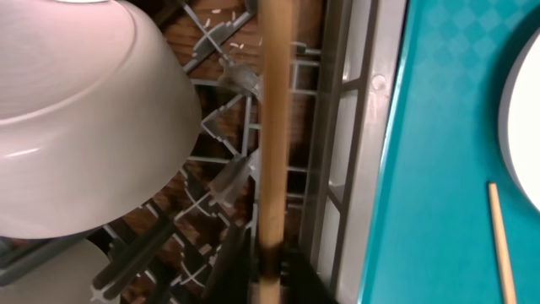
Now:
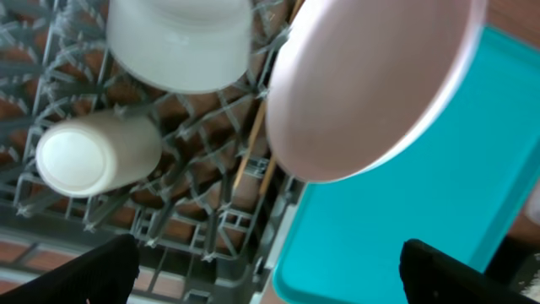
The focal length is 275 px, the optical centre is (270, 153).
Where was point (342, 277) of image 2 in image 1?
out of view
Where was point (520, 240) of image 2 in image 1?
out of view
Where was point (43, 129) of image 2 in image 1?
out of view
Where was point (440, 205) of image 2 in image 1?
out of view
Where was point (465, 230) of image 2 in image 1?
out of view
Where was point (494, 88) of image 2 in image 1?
out of view
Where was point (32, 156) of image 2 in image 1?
out of view
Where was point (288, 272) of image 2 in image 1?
out of view
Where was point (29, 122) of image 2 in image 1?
out of view
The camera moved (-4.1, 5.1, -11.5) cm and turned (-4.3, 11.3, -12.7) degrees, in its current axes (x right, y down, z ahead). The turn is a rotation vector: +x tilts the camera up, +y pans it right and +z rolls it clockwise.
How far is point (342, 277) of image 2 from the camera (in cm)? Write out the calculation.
Match in image 1: out of view, so can't triangulate
Depth ≈ 38.7 cm
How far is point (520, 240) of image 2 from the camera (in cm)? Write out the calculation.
Match in image 1: out of view, so can't triangulate
Depth ≈ 41.2 cm
